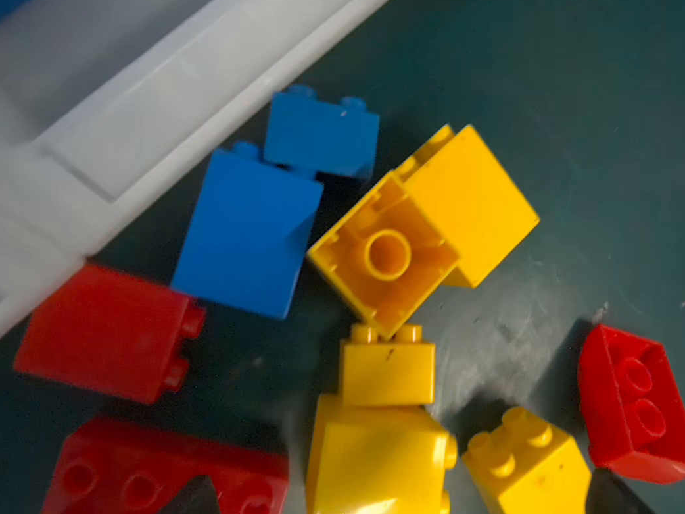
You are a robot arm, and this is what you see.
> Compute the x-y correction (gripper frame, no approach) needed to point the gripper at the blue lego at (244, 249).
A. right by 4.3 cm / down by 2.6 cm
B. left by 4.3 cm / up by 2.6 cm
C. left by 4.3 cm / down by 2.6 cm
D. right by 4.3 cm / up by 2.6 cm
B
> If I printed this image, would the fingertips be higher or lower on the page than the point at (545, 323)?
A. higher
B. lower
B
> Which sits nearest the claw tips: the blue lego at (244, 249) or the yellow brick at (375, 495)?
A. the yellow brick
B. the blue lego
A
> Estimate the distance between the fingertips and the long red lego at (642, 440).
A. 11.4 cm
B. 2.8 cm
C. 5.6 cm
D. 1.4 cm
A
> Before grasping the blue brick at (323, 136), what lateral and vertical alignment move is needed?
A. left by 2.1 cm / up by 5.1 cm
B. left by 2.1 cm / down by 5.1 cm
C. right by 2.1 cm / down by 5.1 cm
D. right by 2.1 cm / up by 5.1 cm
A
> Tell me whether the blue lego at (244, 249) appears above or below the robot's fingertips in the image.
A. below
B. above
B
